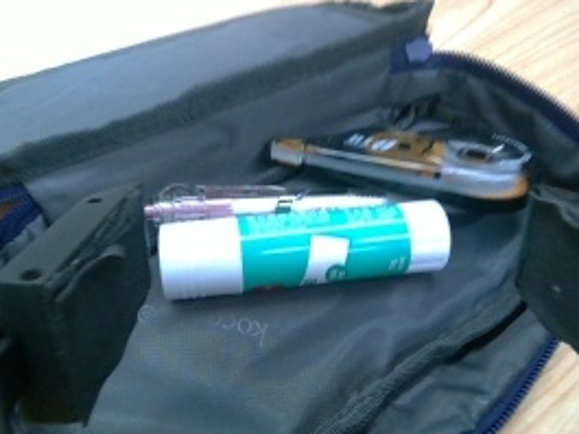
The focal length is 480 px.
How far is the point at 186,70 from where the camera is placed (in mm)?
185

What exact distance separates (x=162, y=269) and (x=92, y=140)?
50mm

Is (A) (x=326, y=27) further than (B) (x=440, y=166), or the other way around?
(A) (x=326, y=27)

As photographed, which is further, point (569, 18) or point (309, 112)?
point (569, 18)

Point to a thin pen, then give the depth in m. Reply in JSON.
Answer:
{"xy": [228, 203], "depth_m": 0.171}

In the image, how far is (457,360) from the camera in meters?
0.150

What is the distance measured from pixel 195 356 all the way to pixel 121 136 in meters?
0.077

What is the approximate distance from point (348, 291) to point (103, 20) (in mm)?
215

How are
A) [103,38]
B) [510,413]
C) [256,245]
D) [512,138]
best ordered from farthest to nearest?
[103,38] → [512,138] → [256,245] → [510,413]

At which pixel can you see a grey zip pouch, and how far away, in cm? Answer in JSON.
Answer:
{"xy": [184, 73], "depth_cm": 18.3}

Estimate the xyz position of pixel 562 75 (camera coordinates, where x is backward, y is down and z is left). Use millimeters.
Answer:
(-267, -81, -155)

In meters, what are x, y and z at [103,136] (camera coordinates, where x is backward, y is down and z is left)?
(-0.157, -0.027, 0.062)

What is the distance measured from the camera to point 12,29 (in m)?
0.259

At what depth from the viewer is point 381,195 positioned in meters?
0.177

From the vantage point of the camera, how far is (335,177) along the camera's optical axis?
0.605 ft

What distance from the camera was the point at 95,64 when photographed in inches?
8.58

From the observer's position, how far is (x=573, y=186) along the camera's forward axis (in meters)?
0.179

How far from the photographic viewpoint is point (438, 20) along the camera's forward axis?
11.46 inches
